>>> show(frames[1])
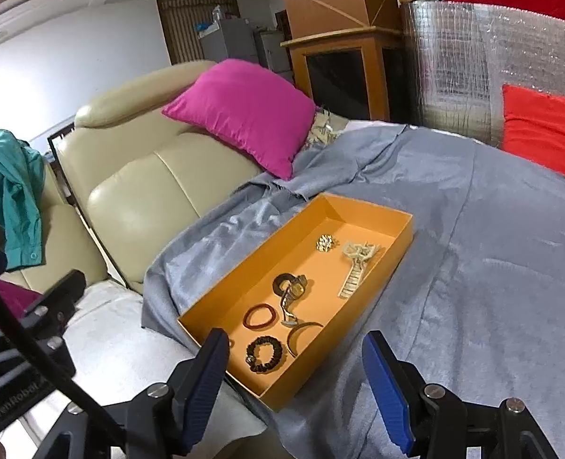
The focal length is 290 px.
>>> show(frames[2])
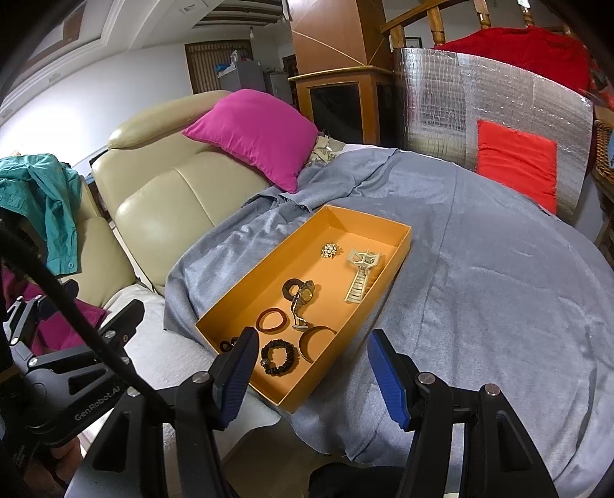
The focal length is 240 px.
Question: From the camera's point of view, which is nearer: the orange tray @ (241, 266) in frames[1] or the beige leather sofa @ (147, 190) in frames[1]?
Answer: The orange tray is nearer the lens.

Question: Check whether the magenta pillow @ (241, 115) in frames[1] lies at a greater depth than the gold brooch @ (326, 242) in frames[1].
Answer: Yes

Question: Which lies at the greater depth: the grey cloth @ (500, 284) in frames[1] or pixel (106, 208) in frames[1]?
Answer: Pixel (106, 208) in frames[1] is further away.

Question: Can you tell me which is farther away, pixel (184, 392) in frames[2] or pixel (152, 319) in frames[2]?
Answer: Pixel (152, 319) in frames[2] is further.

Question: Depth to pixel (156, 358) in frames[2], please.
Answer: The depth is 34.6 centimetres.

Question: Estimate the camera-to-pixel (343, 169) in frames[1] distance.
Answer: Maybe 76.9 centimetres.

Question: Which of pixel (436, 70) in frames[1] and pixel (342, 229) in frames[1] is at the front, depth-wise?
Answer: I'd say pixel (342, 229) in frames[1].

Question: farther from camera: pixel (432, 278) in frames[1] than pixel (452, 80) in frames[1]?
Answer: No

